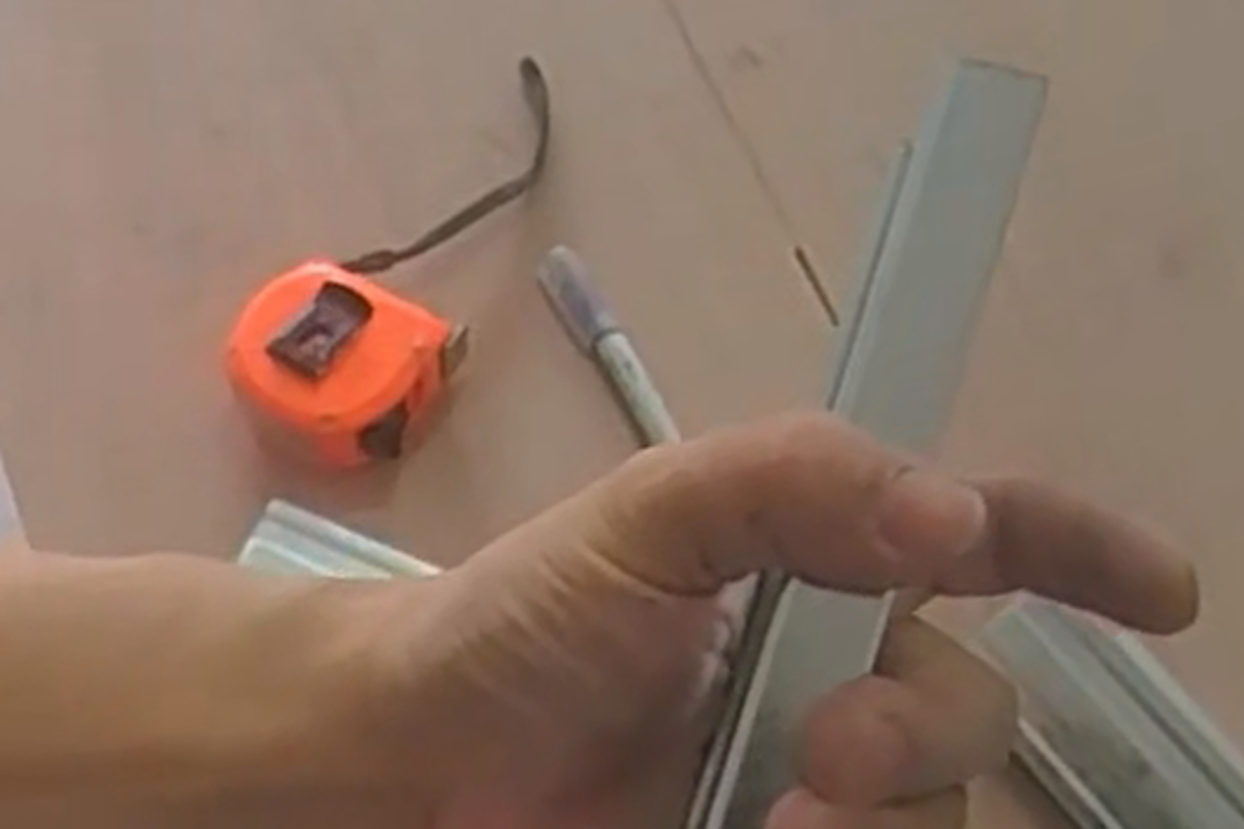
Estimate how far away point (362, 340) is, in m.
0.632
